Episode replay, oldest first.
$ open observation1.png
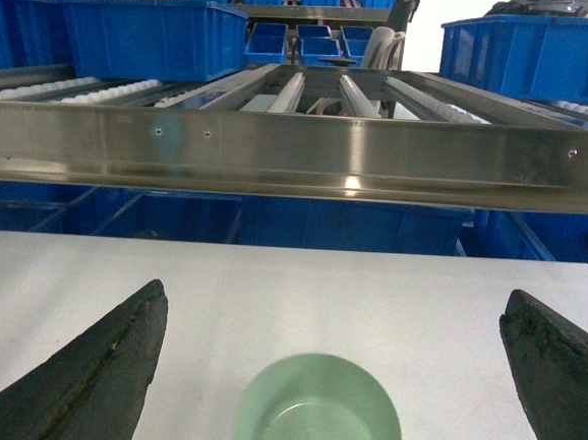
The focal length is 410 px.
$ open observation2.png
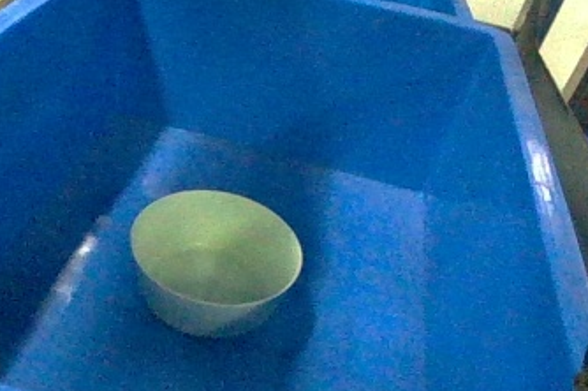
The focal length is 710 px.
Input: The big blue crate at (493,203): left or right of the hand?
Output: right
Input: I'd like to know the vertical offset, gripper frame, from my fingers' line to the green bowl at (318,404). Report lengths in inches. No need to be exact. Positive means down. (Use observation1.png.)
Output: 10
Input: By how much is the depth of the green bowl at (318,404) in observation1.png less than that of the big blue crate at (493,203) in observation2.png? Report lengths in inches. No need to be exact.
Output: 4
